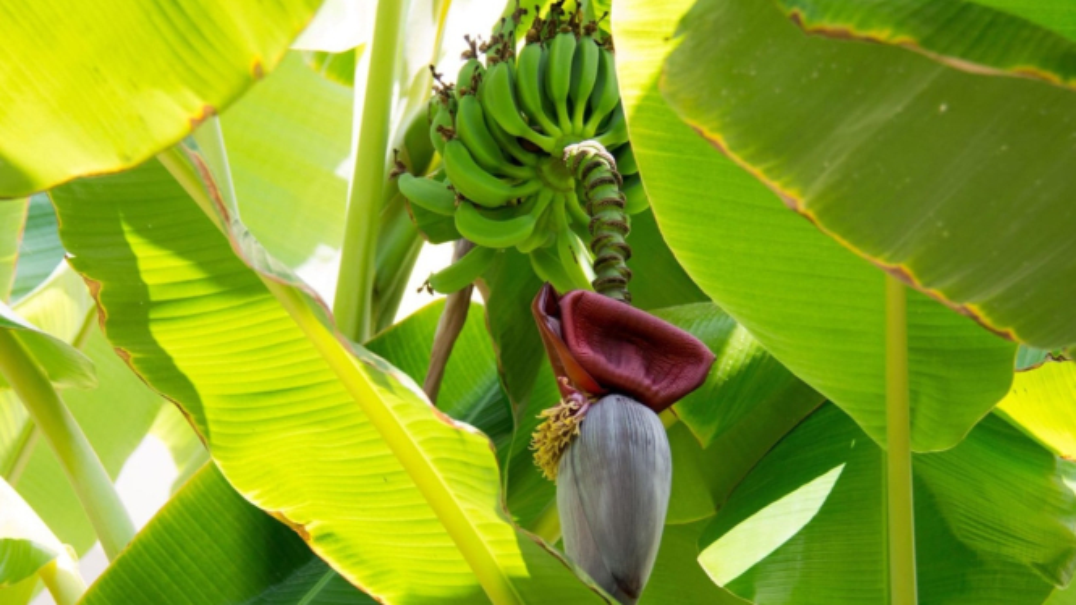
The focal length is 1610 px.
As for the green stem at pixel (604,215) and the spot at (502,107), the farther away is the spot at (502,107).
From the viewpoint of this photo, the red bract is 160 centimeters away.
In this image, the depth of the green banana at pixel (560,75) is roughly 200 centimeters.
